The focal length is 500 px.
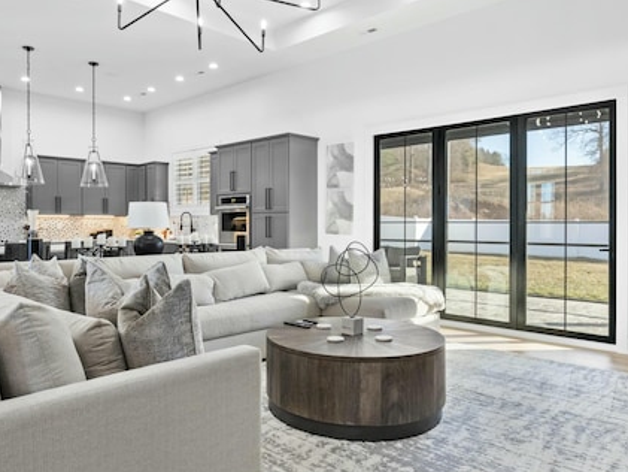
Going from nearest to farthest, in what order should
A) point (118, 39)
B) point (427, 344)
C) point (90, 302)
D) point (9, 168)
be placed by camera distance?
point (90, 302) → point (427, 344) → point (118, 39) → point (9, 168)

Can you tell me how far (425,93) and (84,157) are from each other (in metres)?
6.25

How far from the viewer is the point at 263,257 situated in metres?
5.11

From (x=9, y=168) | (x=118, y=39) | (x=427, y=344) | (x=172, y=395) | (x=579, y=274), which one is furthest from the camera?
(x=9, y=168)

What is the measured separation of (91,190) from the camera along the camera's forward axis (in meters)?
8.91

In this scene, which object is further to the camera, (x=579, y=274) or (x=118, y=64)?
(x=118, y=64)

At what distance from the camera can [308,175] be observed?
6.80 metres

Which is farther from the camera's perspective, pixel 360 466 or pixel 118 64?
pixel 118 64

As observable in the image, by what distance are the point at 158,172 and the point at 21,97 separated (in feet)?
8.40

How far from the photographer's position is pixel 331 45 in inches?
247

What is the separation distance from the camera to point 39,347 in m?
1.46

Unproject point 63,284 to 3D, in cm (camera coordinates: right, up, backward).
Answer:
(-132, -25, -254)

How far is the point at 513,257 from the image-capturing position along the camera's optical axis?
5277 mm

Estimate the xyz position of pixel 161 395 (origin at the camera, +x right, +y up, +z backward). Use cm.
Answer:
(-50, -52, -161)

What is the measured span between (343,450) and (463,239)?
3651 millimetres

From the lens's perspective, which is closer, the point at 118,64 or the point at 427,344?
the point at 427,344

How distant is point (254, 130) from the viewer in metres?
7.66

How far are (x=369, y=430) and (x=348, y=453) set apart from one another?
189 millimetres

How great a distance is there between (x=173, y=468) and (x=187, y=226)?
7.62 m

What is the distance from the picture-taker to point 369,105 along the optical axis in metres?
6.30

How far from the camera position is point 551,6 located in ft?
16.1

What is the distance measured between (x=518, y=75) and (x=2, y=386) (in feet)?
17.0

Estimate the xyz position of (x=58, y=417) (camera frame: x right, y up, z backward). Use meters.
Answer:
(-0.72, -0.51, -1.37)
